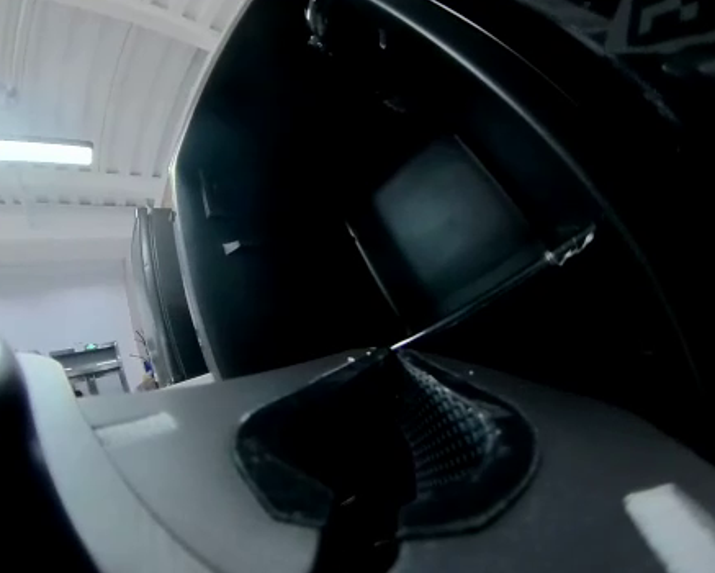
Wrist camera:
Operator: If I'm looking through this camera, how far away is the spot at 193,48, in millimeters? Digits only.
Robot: 1158
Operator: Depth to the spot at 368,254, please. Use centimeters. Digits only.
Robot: 48.1
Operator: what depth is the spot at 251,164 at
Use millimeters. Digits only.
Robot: 343
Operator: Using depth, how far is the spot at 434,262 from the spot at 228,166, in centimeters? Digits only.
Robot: 36.7
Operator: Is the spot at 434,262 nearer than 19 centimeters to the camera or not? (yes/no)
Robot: No
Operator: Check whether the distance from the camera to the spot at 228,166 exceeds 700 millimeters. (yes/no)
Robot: No
